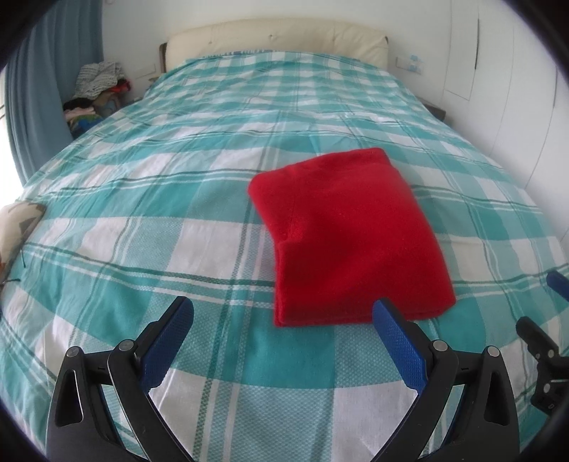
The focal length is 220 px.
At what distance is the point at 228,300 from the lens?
0.635 ft

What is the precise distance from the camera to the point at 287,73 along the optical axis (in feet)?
3.26

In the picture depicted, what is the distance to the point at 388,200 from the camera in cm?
21.8

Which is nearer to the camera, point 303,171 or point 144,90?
point 303,171

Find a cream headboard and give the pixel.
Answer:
[277,39]

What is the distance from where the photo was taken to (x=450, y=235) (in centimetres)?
23.7

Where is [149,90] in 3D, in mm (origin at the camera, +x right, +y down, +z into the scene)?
(-978, -1073, 1132)

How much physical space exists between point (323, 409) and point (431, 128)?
2.631 feet

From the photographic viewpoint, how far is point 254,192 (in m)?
0.25

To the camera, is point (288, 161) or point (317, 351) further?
point (288, 161)

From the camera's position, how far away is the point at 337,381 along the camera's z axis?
0.455ft

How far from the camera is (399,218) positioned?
0.20m

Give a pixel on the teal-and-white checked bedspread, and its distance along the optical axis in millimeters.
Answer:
[199, 199], 274 millimeters

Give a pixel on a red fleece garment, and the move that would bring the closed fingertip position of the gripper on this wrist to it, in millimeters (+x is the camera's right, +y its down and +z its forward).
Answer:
(352, 235), offset (66, -36, 69)

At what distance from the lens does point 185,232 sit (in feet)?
0.80

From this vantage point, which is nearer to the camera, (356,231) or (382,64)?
(356,231)

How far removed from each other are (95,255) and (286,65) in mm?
1320

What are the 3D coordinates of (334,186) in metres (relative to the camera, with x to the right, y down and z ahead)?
(0.061, -0.058, 0.247)

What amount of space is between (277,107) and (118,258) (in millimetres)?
648

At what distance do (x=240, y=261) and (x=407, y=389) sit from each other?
0.657ft
